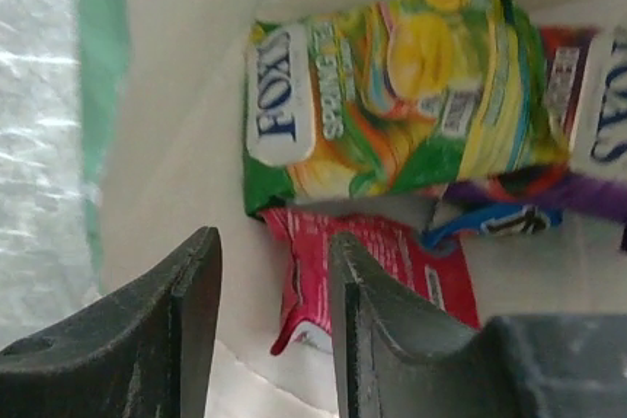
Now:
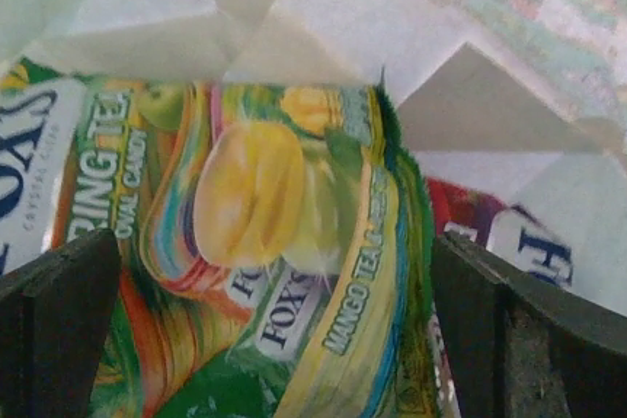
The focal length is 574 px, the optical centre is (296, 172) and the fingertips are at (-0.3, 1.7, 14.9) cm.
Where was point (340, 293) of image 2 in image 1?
[486, 96]
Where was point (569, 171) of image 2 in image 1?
out of view
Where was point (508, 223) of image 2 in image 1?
[604, 39]
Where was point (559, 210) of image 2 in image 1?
out of view
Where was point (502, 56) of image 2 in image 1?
out of view
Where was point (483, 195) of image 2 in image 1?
[585, 26]
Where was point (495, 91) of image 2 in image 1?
out of view
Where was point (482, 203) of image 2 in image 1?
[583, 31]
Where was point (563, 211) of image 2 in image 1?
out of view
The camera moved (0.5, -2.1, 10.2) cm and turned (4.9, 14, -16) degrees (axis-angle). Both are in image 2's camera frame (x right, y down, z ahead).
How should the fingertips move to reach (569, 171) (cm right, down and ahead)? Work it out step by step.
In image 1: out of view, so can't triangulate
Estimated depth ≈ 22.4 cm
Right of the camera ≈ 10.8 cm
Down from the camera ≈ 0.0 cm
From the fingertips = (right, down, depth) − fingertips = (10.8, 0.0, 22.4) − (-0.3, 1.7, 14.9) = (11.1, -1.7, 7.5) cm
Between the fingers? no
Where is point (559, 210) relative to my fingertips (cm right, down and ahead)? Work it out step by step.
In image 1: out of view, so can't triangulate
Estimated depth ≈ 21.8 cm
Right of the camera = (x − centre x) × depth ÷ focal length = (559 − 296) × 21.8 ÷ 574 = 10.0 cm
Down from the camera = (y − centre y) × depth ÷ focal length = (210 − 172) × 21.8 ÷ 574 = 1.4 cm
From the fingertips = (right, down, depth) − fingertips = (10.0, 1.4, 21.8) − (-0.3, 1.7, 14.9) = (10.3, -0.3, 6.9) cm
Between the fingers? no
